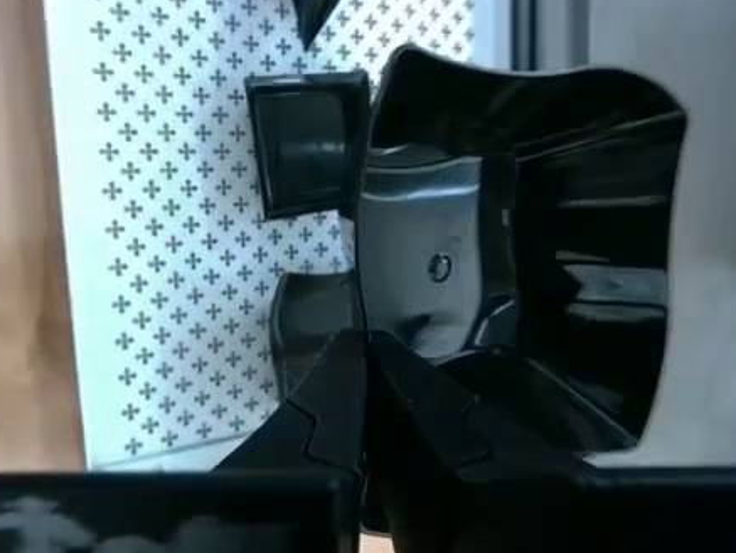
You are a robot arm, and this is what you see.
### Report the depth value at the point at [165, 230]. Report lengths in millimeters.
230 mm.

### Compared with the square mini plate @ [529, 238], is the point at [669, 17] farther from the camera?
Yep.

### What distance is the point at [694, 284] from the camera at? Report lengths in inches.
81.9 in.

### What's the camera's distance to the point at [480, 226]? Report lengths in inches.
6.1 in.

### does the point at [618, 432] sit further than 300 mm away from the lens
Nope.

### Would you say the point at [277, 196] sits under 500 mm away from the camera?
Yep.

